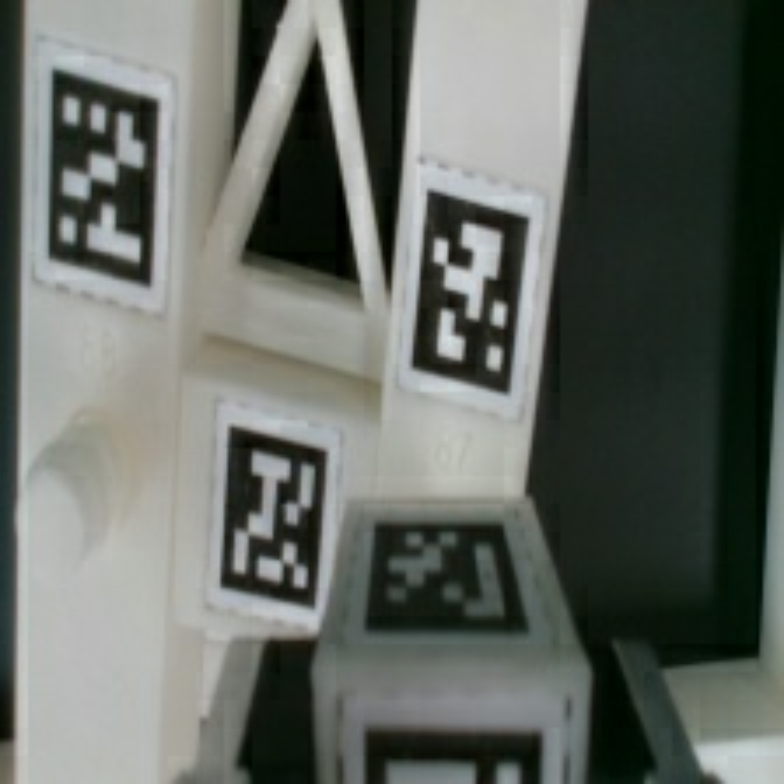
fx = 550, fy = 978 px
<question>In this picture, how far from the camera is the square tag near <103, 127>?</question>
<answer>9.8cm</answer>
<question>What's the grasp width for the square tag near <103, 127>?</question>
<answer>2.3cm</answer>
